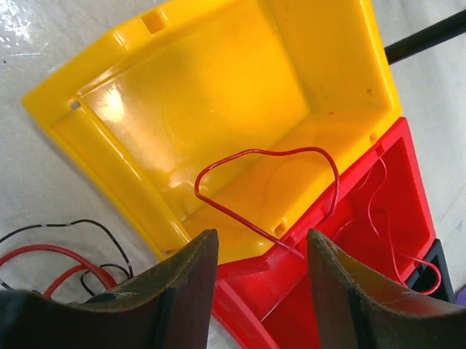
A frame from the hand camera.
- Is the yellow bin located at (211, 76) still farther away than 0.2 metres along the line the tool tip is pointing?
- no
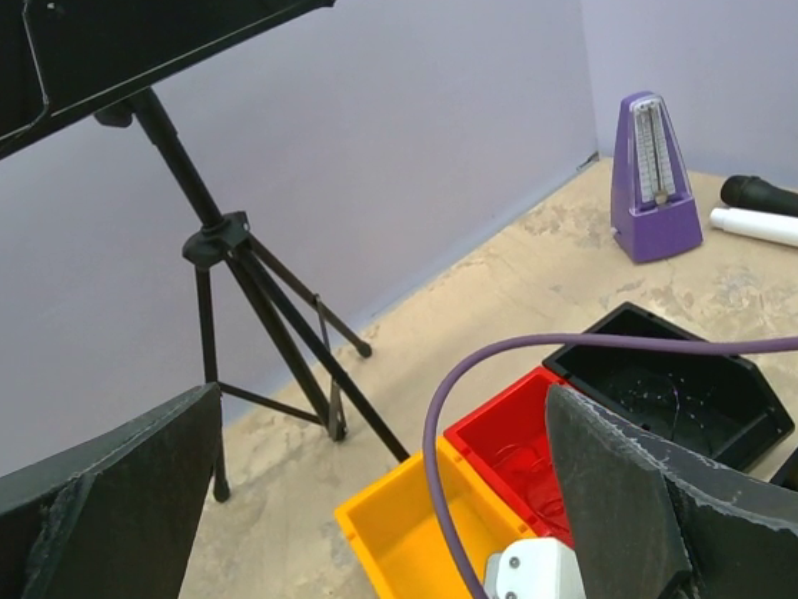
- Is the yellow bin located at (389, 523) still farther away than 0.3 metres along the line the tool tip is pointing?
- no
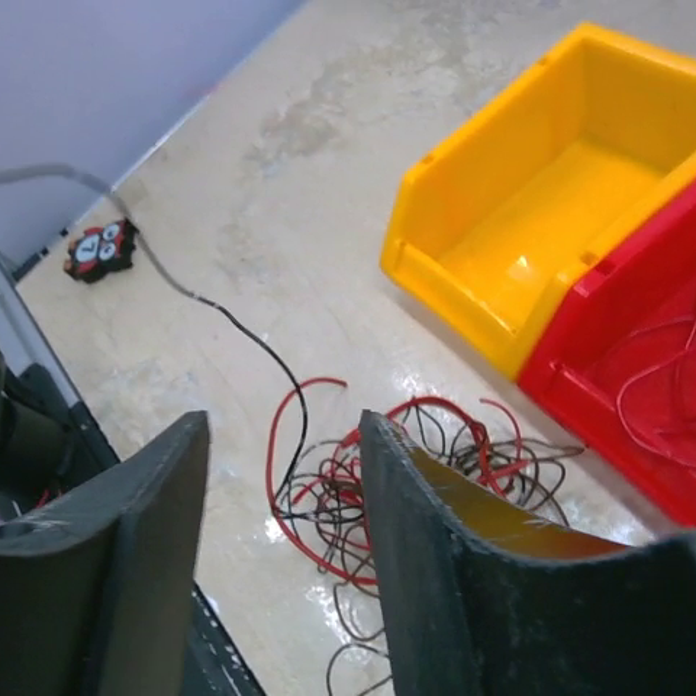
- Is the yellow bin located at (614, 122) still farther away than 0.1 metres along the line the tool tip is pointing?
- yes
